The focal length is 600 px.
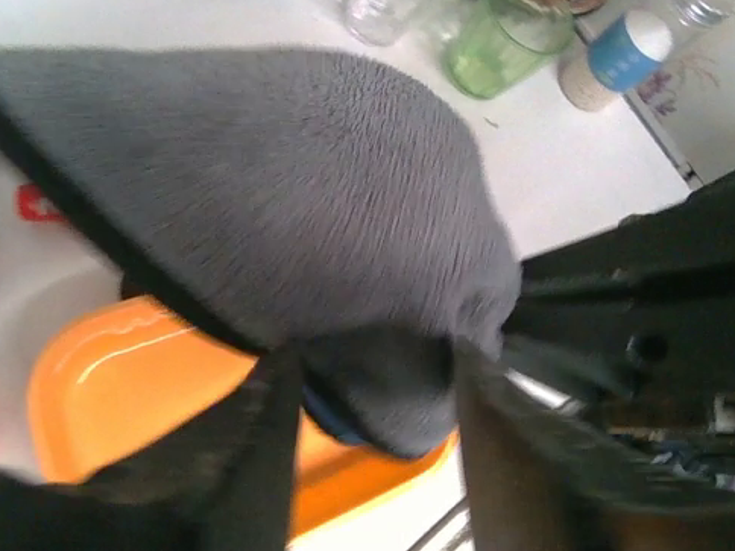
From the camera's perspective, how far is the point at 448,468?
44.6 cm

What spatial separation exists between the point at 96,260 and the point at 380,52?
30.6 cm

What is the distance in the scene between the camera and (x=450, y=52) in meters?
0.55

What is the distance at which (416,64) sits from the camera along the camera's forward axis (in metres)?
0.55

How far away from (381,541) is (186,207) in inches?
14.17

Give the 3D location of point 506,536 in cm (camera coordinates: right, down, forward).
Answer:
(2.3, 4.4, 10.1)

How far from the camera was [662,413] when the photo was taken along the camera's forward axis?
167 mm

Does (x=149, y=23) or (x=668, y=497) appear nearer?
(x=668, y=497)

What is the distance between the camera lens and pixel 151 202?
11.6cm

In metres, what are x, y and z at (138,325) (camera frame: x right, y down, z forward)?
(-0.146, 0.032, 0.373)

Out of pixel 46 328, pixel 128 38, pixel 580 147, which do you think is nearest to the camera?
pixel 46 328

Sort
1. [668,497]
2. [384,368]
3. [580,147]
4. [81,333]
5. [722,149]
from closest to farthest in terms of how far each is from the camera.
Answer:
1. [668,497]
2. [384,368]
3. [81,333]
4. [580,147]
5. [722,149]

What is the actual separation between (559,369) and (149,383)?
0.28 meters

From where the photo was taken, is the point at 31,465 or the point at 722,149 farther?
the point at 722,149

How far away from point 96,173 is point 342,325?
0.202 ft

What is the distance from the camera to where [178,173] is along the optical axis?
0.12 metres

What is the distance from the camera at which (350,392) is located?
142mm

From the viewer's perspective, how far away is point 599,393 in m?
0.20

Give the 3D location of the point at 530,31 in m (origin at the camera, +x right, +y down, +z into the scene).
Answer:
(0.147, -0.221, 0.538)

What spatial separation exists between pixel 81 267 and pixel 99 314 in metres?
0.08

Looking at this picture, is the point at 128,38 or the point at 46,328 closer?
the point at 46,328

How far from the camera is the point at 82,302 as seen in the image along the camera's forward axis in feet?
1.27

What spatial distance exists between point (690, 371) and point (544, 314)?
4.1cm
